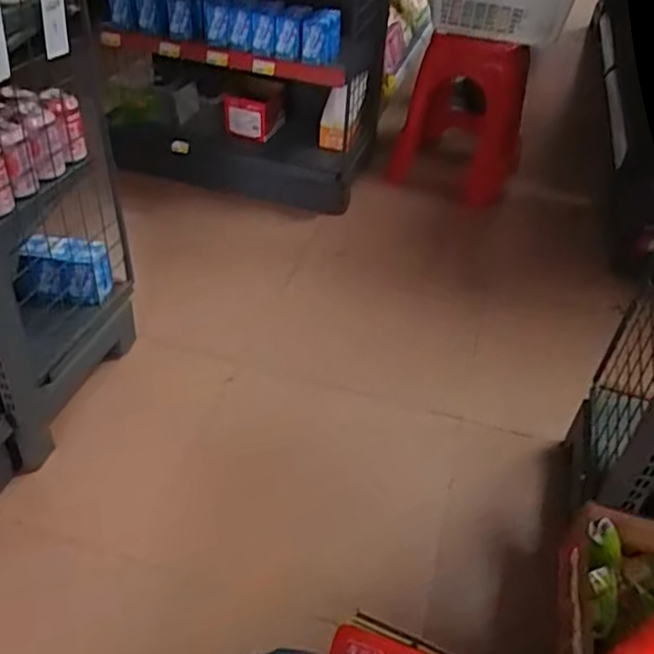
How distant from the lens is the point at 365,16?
5.083 ft

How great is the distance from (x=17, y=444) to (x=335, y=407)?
60.4 centimetres

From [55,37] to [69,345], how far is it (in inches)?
20.58

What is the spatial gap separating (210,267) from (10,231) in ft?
2.073

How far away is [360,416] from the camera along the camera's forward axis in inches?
53.58

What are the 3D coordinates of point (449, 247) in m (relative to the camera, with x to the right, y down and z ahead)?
(0.321, -0.210, 1.721)

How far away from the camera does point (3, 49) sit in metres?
0.834

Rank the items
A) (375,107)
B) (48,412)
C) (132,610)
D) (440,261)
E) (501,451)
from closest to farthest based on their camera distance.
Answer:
(132,610) → (48,412) → (501,451) → (440,261) → (375,107)

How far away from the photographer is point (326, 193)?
1750mm

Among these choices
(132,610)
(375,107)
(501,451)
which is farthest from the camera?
(375,107)

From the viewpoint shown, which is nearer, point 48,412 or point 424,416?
point 48,412

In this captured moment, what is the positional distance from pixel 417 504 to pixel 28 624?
690 millimetres

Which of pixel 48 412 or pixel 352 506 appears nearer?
pixel 48 412

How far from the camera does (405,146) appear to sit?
192.6 cm

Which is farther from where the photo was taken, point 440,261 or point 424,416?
point 440,261

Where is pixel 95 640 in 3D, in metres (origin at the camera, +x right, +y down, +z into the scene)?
(-0.324, 0.439, 0.918)

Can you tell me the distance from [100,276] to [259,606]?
66.5 centimetres

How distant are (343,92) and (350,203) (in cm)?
28.7

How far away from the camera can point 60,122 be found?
1038 mm

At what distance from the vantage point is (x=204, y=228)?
5.473 feet

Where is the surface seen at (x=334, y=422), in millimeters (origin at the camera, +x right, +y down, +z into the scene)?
(16, 199, 1366)

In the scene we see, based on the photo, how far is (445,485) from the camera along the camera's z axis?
1.258 metres

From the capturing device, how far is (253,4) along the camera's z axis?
64.28 inches
